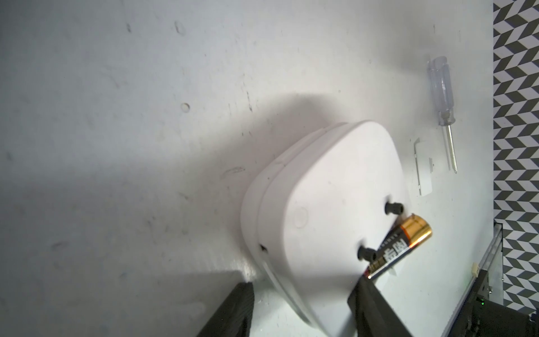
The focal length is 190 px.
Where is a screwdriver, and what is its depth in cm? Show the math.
Position in the image: (438, 67)
Opposite edges: (437, 57), (451, 162)
Apparent size = √((451 - 437)² + (162 - 57)²) = 106 px
True size ≈ 13.4 cm
Distance from the camera = focal length · true size / apparent size = 190 · 13.4 / 106 = 24.0 cm
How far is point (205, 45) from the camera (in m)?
0.084
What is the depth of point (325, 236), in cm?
7.6
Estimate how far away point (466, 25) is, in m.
0.291
